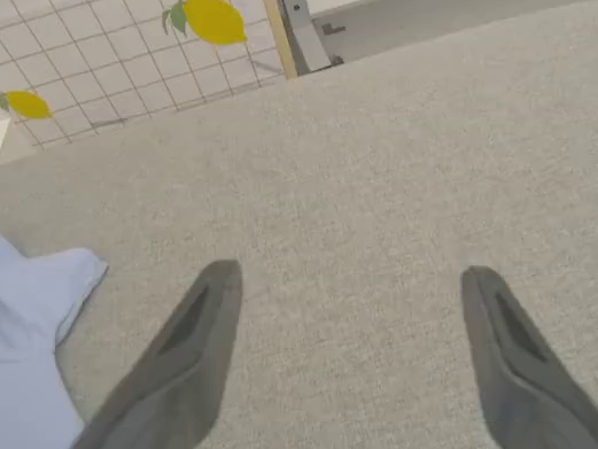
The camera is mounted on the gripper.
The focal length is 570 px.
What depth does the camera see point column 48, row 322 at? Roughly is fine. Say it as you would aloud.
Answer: Thirty-one centimetres
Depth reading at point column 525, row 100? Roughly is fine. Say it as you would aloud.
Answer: Thirty-five centimetres
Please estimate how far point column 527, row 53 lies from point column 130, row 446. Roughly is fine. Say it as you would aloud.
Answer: Forty centimetres
